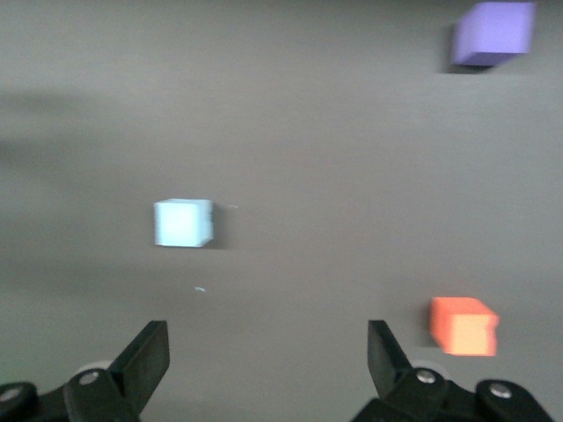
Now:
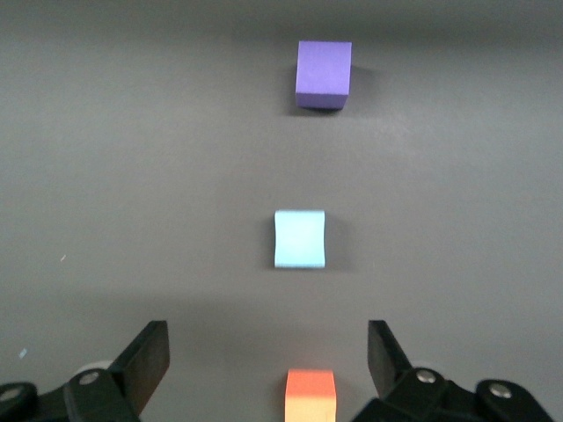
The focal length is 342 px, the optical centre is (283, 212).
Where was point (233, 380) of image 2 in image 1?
[384, 307]
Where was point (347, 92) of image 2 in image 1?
[523, 51]
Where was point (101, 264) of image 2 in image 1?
[267, 211]
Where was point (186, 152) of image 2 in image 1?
[349, 108]
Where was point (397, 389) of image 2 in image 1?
on the gripper
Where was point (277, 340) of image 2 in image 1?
[425, 274]
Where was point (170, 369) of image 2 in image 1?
[329, 300]
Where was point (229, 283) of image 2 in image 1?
[384, 226]
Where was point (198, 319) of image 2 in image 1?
[355, 257]
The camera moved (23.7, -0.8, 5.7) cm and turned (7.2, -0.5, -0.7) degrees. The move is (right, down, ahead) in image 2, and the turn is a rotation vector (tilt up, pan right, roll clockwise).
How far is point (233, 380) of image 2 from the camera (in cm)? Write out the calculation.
In image 1: (384, 307)
Lens distortion: small
Corrected for the turn = (384, 307) rotated by (-7.2, 0.5, 0.7) degrees = (390, 357)
Shift in x = 390 - 233 = 157 px
Pixels from centre = 390 - 283 = 107 px
Depth = (focal length * move right - pixels from centre * move ahead) / shift = (342 * 23.7 - 107 * 5.7) / 157 = (8105.4 - 609.9) / 157 = 7495.5 / 157 = 47.7 cm
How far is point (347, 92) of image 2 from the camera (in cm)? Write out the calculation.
In image 1: (523, 51)
Lens distortion: small
Corrected for the turn = (523, 51) rotated by (-7.2, 0.5, 0.7) degrees = (517, 103)
Shift in x = 517 - 347 = 170 px
Pixels from centre = 517 - 283 = 234 px
Depth = (focal length * move right - pixels from centre * move ahead) / shift = (342 * 23.7 - 234 * 5.7) / 170 = (8105.4 - 1333.8) / 170 = 6771.6 / 170 = 39.8 cm
